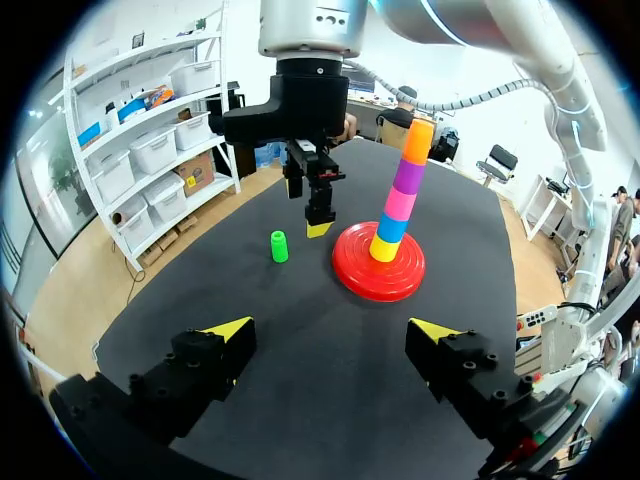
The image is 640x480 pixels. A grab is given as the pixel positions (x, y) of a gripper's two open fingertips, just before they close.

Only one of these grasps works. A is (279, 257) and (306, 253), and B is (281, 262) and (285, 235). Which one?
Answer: B

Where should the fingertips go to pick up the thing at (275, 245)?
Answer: [[266, 251], [292, 247]]

